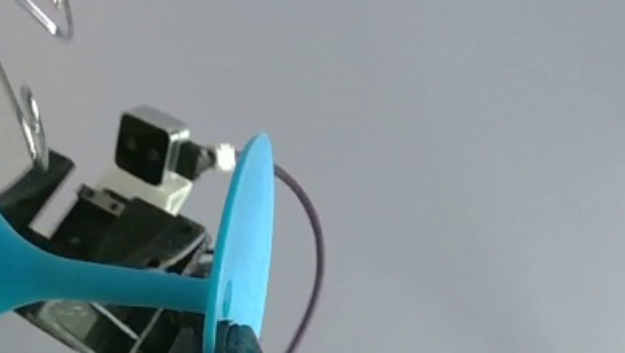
If I drew a straight line from the spot at pixel (617, 265) to the spot at pixel (388, 101), how long would it be (inches)? Tell me briefly.
Answer:
Best guess: 14.0 inches.
What's the range from the camera to the spot at pixel (571, 103) (inches)? Tell me briefly.
Answer:
Around 36.5 inches.
How far off is the spot at pixel (21, 53) from whoever took this picture (inches)? Tell me briefly.
Answer:
35.5 inches or so.
The spot at pixel (217, 321) and the spot at pixel (388, 101): which is further from the camera? Answer in a sentence.
Answer:
That's the spot at pixel (388, 101).
What is the distance between the spot at pixel (217, 321) and the spot at pixel (416, 47), measured point to point (inches)? Tell me briefly.
Answer:
Looks like 32.6 inches.
